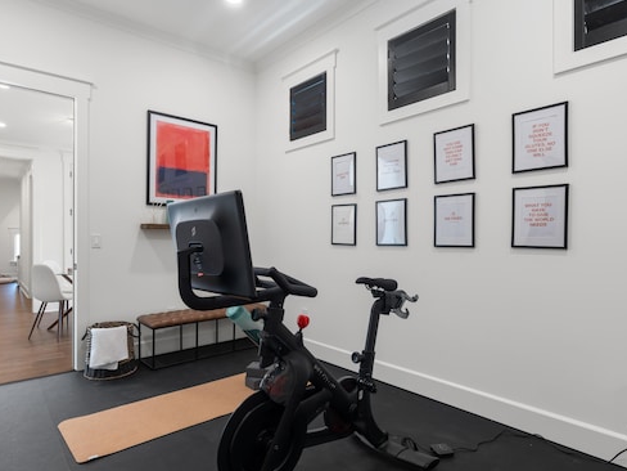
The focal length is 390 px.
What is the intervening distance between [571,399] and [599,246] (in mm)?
890

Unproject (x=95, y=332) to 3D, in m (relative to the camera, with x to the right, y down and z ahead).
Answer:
(-1.85, 0.82, 3.25)

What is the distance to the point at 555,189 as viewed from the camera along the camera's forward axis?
7.83 feet

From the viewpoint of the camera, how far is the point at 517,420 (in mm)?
2522

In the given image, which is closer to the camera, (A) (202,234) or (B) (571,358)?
(A) (202,234)

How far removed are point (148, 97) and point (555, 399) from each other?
4.16 meters

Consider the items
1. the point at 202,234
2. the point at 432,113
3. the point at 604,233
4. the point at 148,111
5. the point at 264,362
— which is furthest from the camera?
the point at 148,111

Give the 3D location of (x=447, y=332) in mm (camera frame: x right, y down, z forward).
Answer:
(971, 706, 2910)

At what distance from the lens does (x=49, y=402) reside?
277cm

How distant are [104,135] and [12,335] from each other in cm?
290

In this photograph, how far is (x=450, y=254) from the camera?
2.90m

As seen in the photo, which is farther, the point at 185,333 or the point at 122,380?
the point at 185,333

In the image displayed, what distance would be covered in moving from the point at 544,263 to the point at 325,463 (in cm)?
173

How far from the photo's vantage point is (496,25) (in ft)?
8.68

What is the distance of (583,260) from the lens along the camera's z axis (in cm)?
230

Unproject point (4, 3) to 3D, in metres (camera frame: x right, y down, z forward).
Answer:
(-2.51, -1.88, 3.06)

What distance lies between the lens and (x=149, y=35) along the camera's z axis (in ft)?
12.7

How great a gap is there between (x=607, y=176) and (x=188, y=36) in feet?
12.7

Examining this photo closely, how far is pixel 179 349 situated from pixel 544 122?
3.73m

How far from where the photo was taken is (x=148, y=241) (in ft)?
12.8

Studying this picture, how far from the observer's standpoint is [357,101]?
3556 mm

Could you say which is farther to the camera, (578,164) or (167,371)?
(167,371)

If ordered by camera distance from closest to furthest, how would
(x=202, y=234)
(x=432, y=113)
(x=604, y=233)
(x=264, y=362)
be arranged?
(x=202, y=234) → (x=264, y=362) → (x=604, y=233) → (x=432, y=113)
